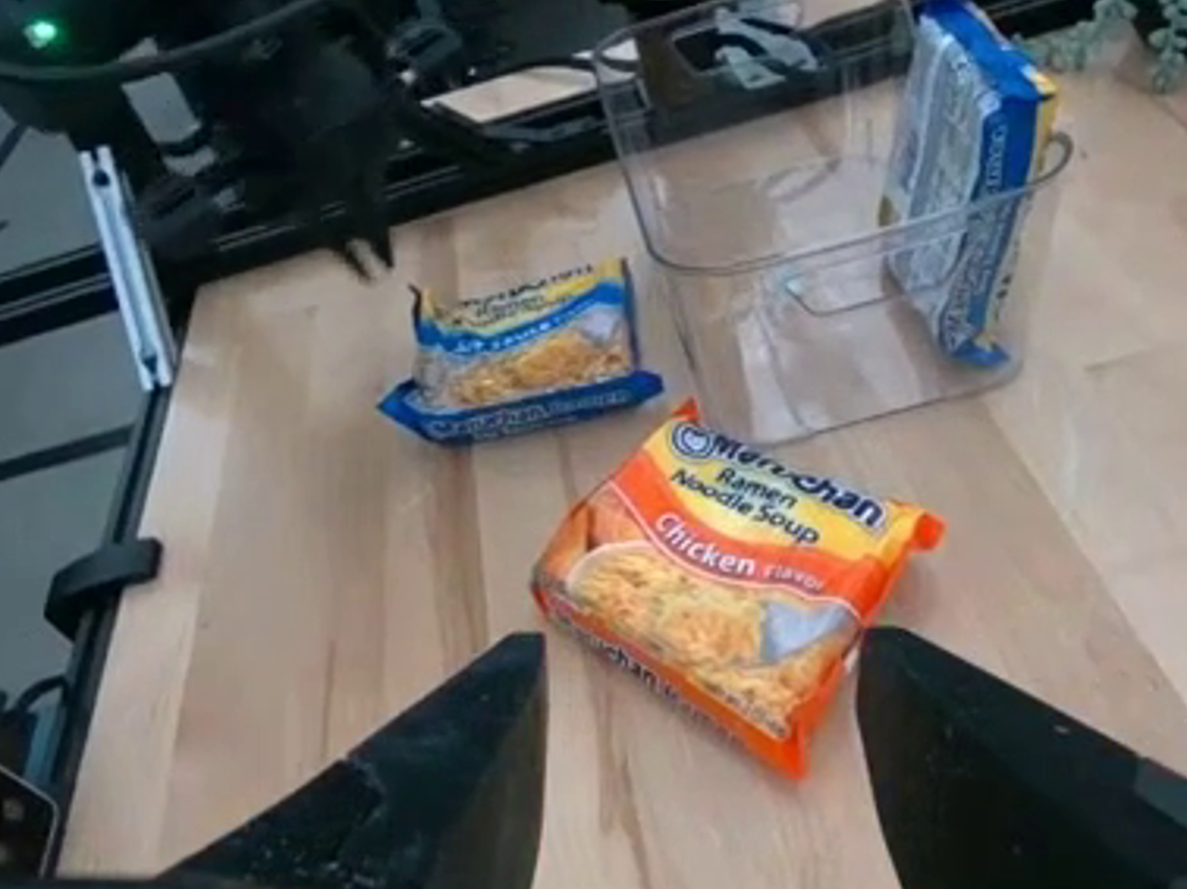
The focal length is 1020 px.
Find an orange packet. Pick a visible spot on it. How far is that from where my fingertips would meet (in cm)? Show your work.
Where the fingertips would meet: pixel (701, 669), depth ≈ 10.9 cm
Orange packet: pixel (736, 567), depth ≈ 37.9 cm
Ahead = object depth − fingertip depth = 37.9 − 10.9 = 27.0 cm
Right of the fingertips ≈ 3.9 cm
Down from the fingertips ≈ 0.8 cm
Total distance = √(ahead² + right² + down²) = √(27.0² + 3.9² + 0.8²) = 27.3 cm
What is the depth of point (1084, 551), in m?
0.384
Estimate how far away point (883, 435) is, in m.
0.449
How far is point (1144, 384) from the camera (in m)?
0.433
